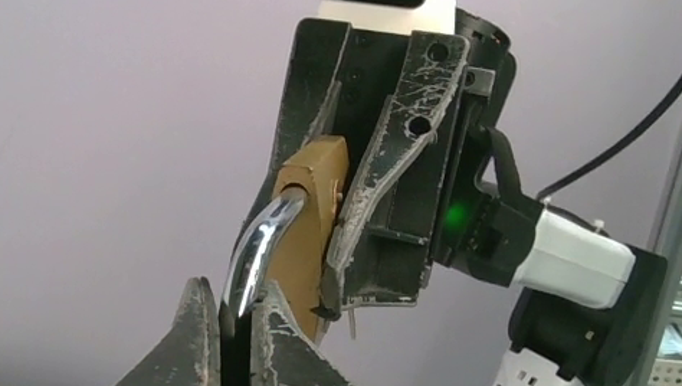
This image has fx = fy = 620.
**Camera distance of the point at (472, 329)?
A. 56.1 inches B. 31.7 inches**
B.

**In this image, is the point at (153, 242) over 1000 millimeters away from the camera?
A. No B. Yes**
A.

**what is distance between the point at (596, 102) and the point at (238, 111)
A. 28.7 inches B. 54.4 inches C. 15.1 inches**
C.

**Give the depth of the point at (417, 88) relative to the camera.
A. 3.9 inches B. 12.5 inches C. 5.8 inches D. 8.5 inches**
D.

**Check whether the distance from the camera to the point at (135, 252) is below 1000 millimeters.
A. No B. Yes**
B.

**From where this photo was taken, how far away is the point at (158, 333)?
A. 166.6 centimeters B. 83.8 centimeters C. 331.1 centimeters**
B.

